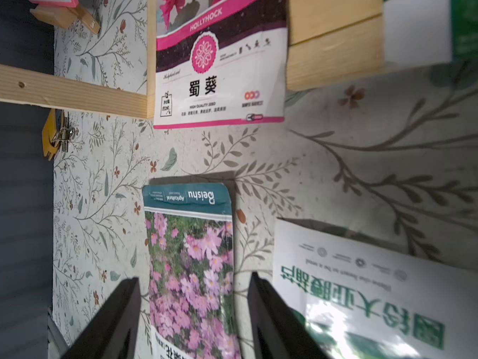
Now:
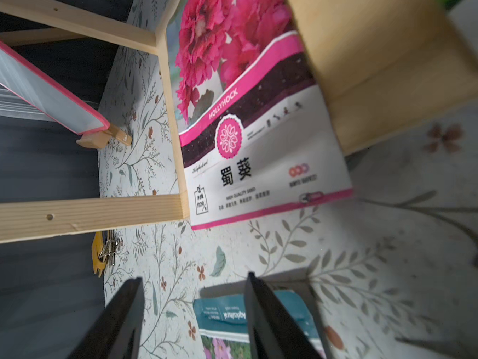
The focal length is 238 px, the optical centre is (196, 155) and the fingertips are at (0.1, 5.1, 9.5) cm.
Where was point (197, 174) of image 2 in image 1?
[168, 80]
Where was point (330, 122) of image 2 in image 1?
[285, 63]
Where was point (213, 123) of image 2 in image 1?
[192, 35]
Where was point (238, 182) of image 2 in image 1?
[202, 96]
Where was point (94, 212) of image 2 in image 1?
[66, 91]
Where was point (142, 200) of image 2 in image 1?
[112, 92]
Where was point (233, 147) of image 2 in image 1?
[206, 63]
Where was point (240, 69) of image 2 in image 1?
out of view
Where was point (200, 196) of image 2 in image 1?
[166, 101]
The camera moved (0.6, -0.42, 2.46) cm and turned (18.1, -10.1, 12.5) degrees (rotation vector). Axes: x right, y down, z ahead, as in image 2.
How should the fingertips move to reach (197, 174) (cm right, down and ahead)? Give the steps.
Match in image 1: (168, 80)
Lens distortion: small, but non-square pixels can throw off triangulation
Estimated depth ≈ 17.3 cm
Right of the camera ≈ 0.1 cm
Down from the camera ≈ 1.2 cm
From the fingertips = (right, down, depth) - fingertips = (0.1, 1.2, 17.3) - (0.1, 5.1, 9.5) = (0.0, -3.9, 7.8) cm
Would the fingertips close on that exact spot? no
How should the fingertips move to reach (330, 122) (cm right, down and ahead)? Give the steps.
Match in image 1: (285, 63)
Lens distortion: small, but non-square pixels can throw off triangulation
Estimated depth ≈ 9.8 cm
Right of the camera = (x - centre x) · depth / focal length = (330 - 196) · 9.8 / 238 = 5.5 cm
Down from the camera = (y - centre y) · depth / focal length = (122 - 155) · 9.8 / 238 = -1.4 cm
From the fingertips = (right, down, depth) - fingertips = (5.5, -1.4, 9.8) - (0.1, 5.1, 9.5) = (5.4, -6.5, 0.3) cm
Would the fingertips close on that exact spot? no
